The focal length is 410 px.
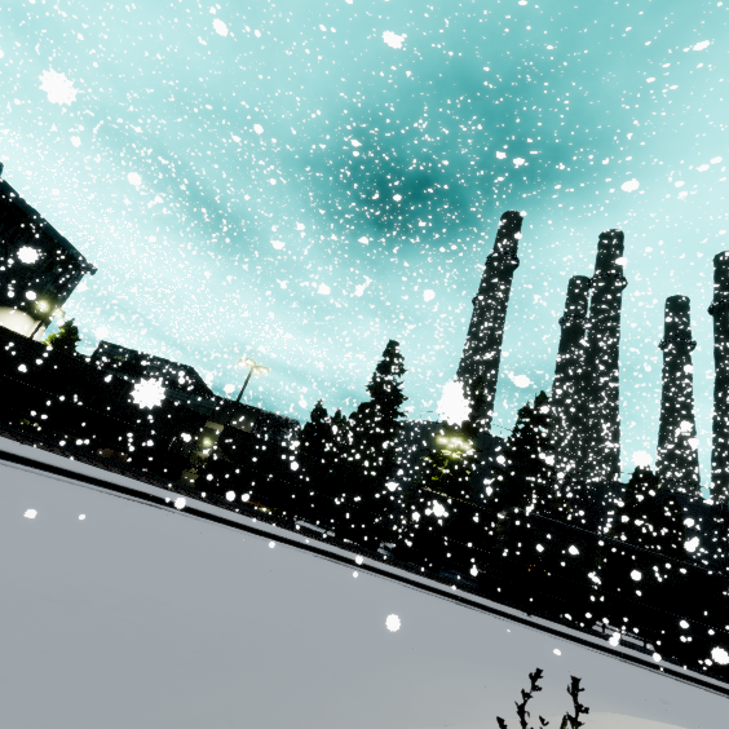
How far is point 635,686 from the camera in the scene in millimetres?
9899

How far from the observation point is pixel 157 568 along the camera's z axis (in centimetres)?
475

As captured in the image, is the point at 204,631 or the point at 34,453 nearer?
the point at 204,631

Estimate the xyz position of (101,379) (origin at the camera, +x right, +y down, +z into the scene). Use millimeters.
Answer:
(-14256, 810, 22080)

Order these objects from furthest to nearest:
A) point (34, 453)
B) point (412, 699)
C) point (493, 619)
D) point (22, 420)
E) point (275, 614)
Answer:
point (22, 420) → point (493, 619) → point (34, 453) → point (275, 614) → point (412, 699)

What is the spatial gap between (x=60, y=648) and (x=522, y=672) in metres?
6.69

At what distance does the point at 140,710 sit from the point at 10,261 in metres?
16.1

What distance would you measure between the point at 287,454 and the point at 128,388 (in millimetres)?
10113

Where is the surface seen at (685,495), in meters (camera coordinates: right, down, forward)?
(29.89, 12.20, 39.88)

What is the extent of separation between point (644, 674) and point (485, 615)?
4901mm

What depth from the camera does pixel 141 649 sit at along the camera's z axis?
2574mm

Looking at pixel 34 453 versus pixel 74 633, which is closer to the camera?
pixel 74 633

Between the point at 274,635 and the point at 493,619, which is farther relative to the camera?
the point at 493,619

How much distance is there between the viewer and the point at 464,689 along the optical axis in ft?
14.3

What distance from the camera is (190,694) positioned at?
2.26m

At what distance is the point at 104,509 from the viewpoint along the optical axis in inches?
302

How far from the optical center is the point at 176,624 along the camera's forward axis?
125 inches

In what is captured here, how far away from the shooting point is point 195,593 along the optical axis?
168 inches

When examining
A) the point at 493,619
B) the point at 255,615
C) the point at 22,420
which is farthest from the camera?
the point at 22,420

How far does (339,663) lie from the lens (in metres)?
3.72

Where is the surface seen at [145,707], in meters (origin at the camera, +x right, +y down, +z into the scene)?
(-1.05, 1.63, 2.01)

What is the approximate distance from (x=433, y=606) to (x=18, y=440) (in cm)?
1684

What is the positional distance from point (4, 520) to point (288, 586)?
3954mm
